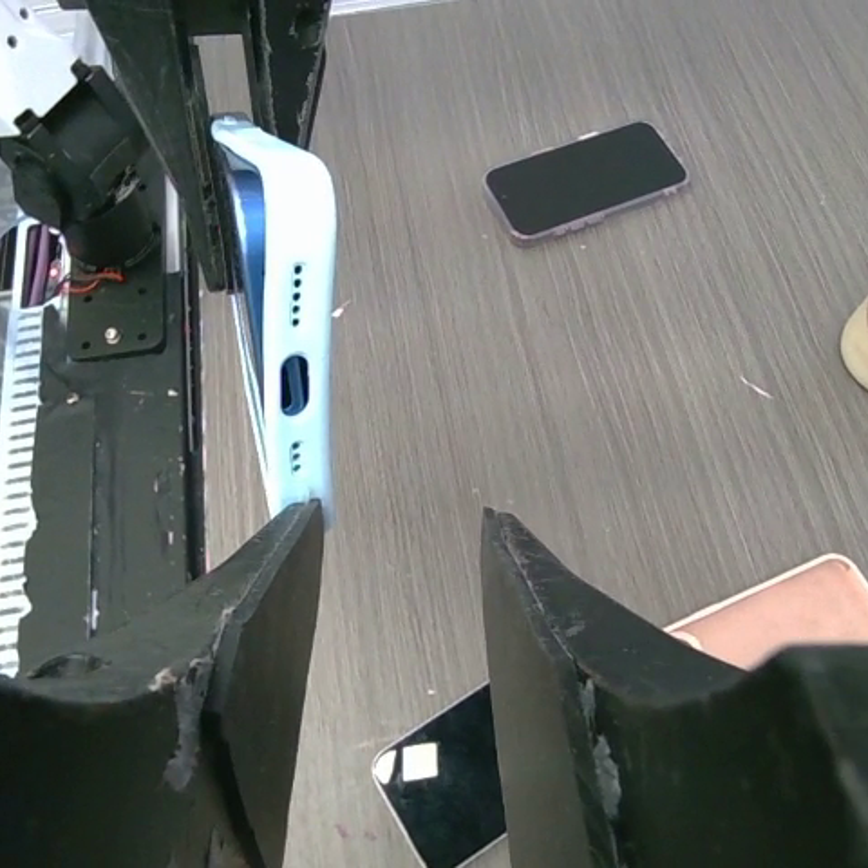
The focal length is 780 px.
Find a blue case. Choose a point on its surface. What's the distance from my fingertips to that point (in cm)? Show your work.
Where the fingertips would meet: pixel (396, 525), depth ≈ 14.9 cm
Blue case: pixel (299, 362), depth ≈ 14.0 cm
Forward = object depth − fingertip depth = 14.0 − 14.9 = -0.9 cm
Right of the fingertips ≈ -1.7 cm
Down from the fingertips ≈ -3.0 cm
Total distance = √(forward² + right² + down²) = √((-0.9)² + (-1.7)² + (-3.0)²) = 3.6 cm
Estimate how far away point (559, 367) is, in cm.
53.9
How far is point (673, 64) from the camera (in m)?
0.66
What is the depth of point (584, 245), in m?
0.58
